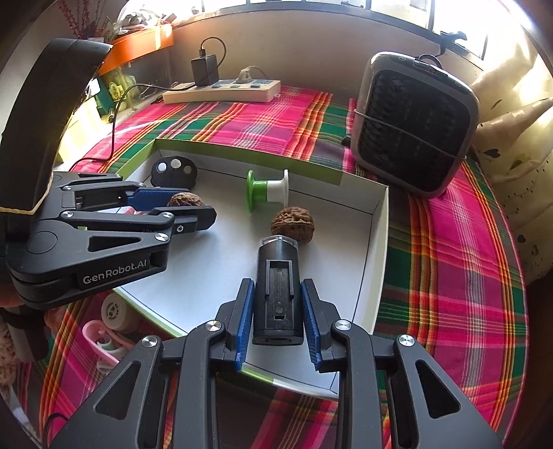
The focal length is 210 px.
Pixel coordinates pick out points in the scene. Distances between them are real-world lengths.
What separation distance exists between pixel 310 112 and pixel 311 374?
34.0 centimetres

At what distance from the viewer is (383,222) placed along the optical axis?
13.0 cm

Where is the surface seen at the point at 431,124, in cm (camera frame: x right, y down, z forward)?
(13.1, -9.0, 12.6)

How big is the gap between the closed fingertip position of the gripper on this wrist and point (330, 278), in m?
0.039

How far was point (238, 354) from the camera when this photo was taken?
0.069 metres

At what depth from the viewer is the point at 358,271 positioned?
0.142 m

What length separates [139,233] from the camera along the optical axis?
0.086m

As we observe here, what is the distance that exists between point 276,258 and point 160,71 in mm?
649

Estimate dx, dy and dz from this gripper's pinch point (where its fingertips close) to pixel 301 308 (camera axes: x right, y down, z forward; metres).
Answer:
(0.013, 0.003, -0.024)

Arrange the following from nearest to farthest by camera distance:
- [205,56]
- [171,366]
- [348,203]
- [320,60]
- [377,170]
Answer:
[171,366]
[348,203]
[377,170]
[205,56]
[320,60]

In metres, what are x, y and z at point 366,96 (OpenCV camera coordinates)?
(0.082, -0.122, 0.150)

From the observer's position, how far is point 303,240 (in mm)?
145

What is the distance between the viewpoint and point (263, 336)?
96mm

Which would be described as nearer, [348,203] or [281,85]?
[348,203]

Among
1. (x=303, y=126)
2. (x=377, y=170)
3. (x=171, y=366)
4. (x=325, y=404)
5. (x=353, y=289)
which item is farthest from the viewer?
(x=303, y=126)

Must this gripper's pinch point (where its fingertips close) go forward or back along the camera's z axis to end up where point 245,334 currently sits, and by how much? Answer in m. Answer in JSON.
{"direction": "back", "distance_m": 0.047}

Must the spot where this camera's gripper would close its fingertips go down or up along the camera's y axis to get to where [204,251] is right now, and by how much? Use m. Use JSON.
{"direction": "up", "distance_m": 0.021}

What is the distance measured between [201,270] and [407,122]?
20.8 cm

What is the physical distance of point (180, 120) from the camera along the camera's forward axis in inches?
11.66

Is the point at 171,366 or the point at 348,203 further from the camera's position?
the point at 348,203

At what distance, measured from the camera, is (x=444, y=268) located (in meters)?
0.142

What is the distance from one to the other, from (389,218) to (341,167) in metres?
0.074

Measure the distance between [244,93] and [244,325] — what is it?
370 mm

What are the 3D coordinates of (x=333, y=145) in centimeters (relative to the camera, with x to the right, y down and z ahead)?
(7.1, -10.5, 23.7)

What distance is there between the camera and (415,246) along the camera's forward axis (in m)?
0.156

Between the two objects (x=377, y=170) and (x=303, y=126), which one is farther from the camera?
(x=303, y=126)

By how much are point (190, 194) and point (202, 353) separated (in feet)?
0.399
